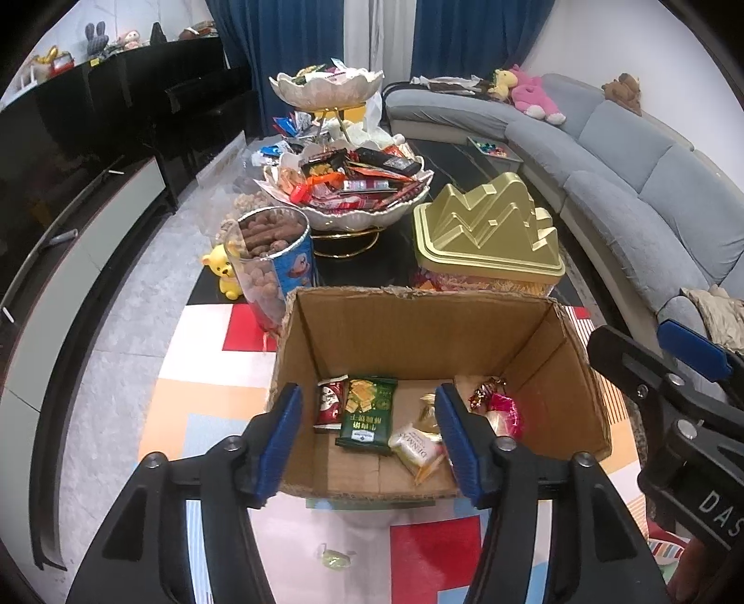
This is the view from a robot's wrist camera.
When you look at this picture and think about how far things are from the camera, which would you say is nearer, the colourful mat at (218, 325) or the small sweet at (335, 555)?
Closer: the small sweet
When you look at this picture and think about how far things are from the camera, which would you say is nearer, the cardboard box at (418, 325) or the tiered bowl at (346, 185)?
Closer: the cardboard box
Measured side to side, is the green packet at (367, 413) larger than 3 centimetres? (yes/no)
yes
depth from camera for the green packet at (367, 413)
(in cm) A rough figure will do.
28 centimetres or so.
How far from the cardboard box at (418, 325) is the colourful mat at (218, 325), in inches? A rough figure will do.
It comes to 12 inches.
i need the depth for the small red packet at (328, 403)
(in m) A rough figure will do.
The small red packet at (328, 403) sits about 0.29 metres away.
